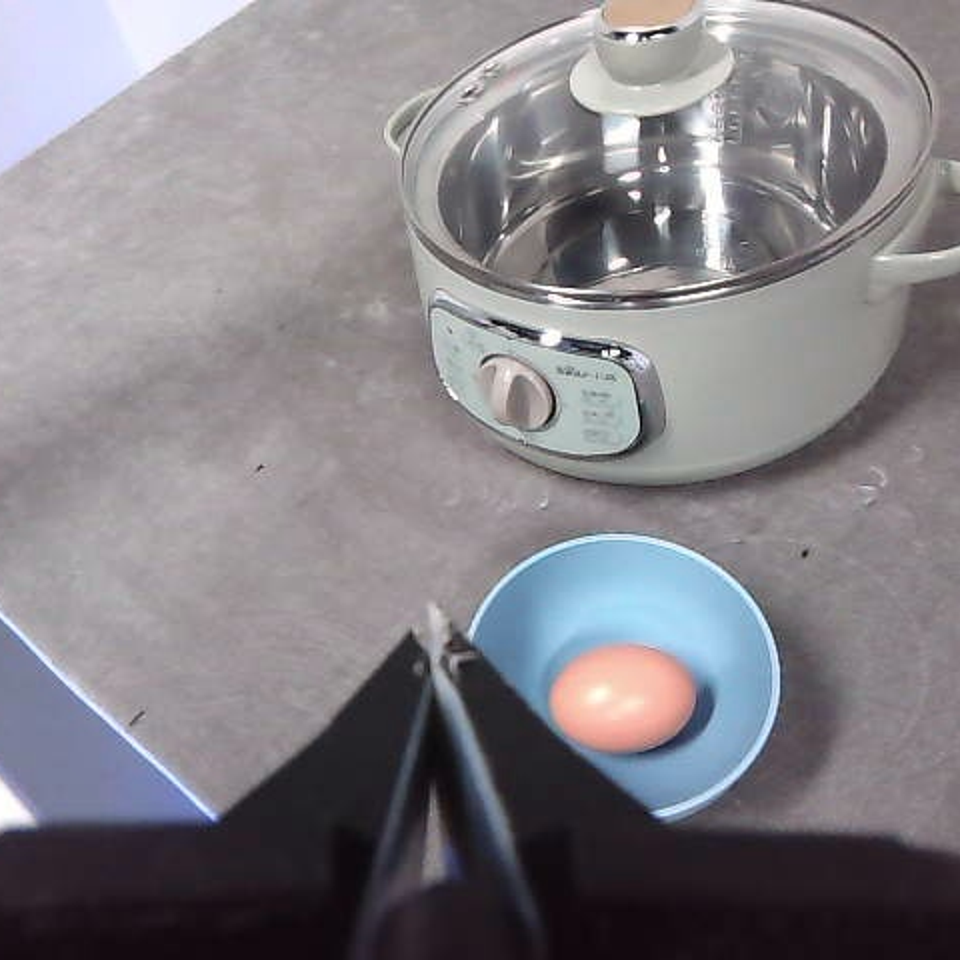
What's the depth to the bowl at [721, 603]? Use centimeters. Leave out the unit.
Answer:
37.0
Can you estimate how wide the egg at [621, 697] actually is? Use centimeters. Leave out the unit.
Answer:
6.0
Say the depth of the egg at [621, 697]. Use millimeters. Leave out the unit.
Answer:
361
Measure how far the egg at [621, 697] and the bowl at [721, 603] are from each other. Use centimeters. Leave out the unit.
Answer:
5.7
